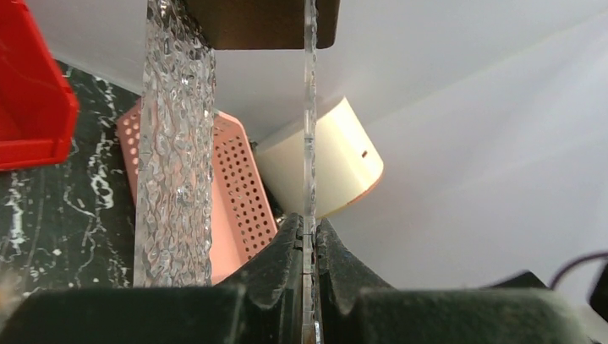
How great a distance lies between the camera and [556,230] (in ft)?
2.45

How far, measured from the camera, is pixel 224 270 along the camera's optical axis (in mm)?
576

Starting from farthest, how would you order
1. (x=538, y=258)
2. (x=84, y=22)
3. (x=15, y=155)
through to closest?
1. (x=538, y=258)
2. (x=84, y=22)
3. (x=15, y=155)

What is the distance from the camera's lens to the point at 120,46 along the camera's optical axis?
0.51 m

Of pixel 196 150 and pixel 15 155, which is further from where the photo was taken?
pixel 15 155

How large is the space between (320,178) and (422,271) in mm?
369

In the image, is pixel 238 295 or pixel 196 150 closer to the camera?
pixel 238 295

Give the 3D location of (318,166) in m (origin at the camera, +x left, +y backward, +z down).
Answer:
(-0.027, -0.680, -0.009)

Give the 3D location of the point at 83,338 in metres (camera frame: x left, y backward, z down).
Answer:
(0.019, -0.031, 0.014)

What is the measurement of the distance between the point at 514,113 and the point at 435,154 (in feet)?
0.65

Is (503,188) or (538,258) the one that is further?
(503,188)

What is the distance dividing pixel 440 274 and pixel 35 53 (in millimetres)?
821

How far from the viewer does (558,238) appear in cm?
74.2

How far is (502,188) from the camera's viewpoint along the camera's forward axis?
807 mm

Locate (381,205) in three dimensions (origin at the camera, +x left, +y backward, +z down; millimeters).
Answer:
(-197, -916, 85)

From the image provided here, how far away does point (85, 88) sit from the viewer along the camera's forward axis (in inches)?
19.59

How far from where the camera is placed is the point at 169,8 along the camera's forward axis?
139mm

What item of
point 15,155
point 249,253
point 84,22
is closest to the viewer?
point 15,155

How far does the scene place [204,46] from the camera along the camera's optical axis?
168 millimetres

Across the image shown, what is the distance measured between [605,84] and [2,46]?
3.344 ft

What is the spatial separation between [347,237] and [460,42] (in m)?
0.52

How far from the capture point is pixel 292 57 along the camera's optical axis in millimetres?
671

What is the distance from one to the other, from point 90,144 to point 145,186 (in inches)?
15.82
